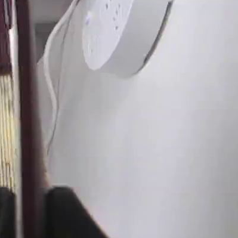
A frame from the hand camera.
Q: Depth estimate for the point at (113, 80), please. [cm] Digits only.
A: 54.7
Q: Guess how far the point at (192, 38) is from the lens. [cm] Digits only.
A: 39.6
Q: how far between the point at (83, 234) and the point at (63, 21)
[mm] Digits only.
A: 710
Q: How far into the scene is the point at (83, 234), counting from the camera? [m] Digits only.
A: 0.093
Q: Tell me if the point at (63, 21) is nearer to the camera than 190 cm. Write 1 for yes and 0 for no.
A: 1
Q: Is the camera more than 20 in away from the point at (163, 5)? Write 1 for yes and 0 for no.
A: 0
